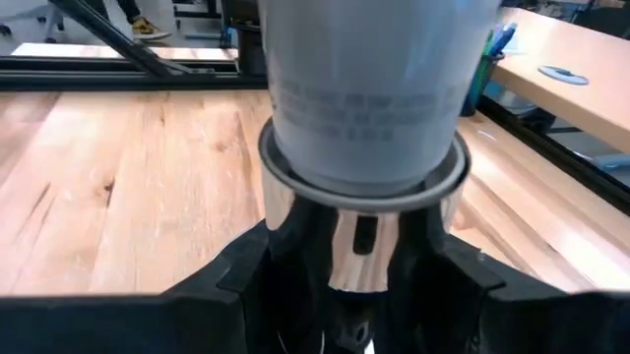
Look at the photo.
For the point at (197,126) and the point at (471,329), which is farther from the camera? point at (197,126)
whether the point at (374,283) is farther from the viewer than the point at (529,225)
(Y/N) N
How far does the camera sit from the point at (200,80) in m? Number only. 0.464
